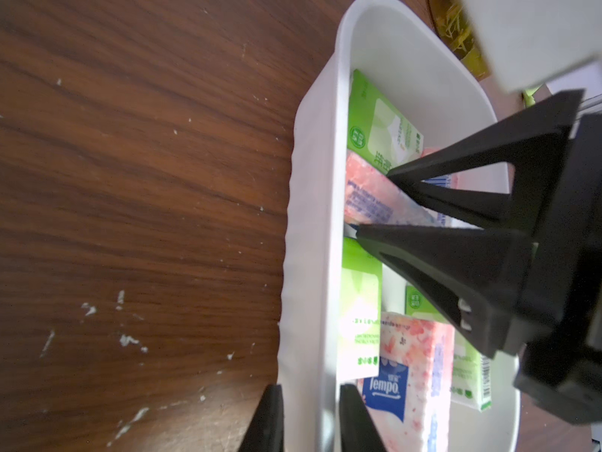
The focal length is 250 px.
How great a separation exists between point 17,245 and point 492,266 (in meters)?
0.165

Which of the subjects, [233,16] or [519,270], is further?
[233,16]

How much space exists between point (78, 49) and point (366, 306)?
0.172 m

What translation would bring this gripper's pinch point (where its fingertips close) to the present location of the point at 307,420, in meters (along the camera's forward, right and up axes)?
(0.003, -0.004, -0.013)

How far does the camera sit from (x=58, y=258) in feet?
0.343

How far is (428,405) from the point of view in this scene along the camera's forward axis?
0.404 ft

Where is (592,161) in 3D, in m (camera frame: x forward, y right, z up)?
(0.072, 0.088, 0.018)

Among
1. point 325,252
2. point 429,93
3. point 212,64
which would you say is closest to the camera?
point 325,252

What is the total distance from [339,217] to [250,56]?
4.80 inches

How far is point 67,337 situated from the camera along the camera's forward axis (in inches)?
4.01

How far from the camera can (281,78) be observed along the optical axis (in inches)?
6.76

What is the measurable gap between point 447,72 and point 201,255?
0.611 ft

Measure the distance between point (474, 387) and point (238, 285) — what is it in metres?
0.160

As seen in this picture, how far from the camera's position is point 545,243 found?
67mm

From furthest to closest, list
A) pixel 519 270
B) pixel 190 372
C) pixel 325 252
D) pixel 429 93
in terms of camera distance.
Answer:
pixel 429 93 > pixel 190 372 > pixel 325 252 > pixel 519 270

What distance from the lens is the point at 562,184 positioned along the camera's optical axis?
0.240ft

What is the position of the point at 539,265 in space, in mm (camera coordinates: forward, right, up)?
(65, 66, -10)

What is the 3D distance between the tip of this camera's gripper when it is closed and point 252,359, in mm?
56

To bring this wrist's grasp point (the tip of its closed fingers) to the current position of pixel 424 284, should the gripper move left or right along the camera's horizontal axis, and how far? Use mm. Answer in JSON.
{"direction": "right", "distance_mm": 56}

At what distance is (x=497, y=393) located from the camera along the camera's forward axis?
0.517 ft

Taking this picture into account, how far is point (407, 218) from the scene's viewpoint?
0.144 meters

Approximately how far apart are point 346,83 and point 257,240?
86mm

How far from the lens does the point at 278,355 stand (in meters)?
0.136

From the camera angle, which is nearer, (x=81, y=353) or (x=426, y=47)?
(x=81, y=353)

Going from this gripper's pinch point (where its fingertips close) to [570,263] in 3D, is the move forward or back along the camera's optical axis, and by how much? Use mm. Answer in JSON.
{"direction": "back", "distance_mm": 29}

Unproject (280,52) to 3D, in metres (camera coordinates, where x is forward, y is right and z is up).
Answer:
(0.174, -0.012, 0.105)

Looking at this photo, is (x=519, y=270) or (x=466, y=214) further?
(x=466, y=214)
